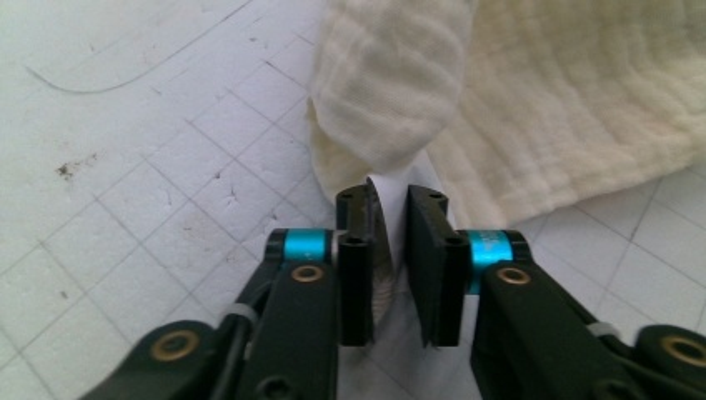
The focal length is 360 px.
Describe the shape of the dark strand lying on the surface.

It is a long, thin, gently curved line.

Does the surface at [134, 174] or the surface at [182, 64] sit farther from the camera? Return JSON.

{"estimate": "surface at [182, 64]"}

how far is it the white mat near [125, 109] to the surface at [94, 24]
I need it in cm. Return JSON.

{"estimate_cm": 5.4}

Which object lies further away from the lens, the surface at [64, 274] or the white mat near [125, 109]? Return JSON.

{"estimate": "white mat near [125, 109]"}

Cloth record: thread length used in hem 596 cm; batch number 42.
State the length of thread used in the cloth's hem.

596 cm

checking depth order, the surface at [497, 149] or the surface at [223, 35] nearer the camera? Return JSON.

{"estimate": "surface at [497, 149]"}

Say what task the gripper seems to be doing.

Gripping or moving a cloth by its tag

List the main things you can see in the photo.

Robot gripper, cream cloth, white tag, gridded white surface, dark strand

